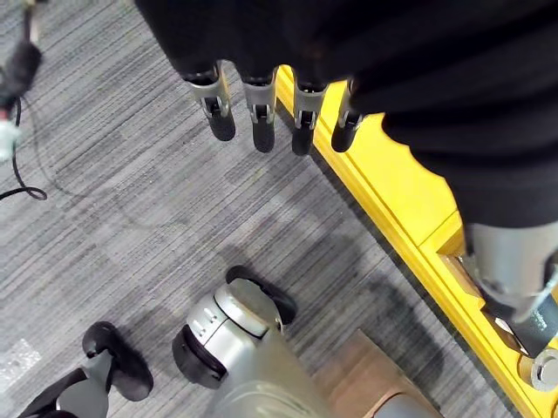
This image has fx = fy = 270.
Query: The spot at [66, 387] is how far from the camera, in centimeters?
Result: 37.1 centimetres
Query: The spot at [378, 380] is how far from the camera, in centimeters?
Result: 56.8 centimetres
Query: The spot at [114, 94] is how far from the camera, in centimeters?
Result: 61.1 centimetres
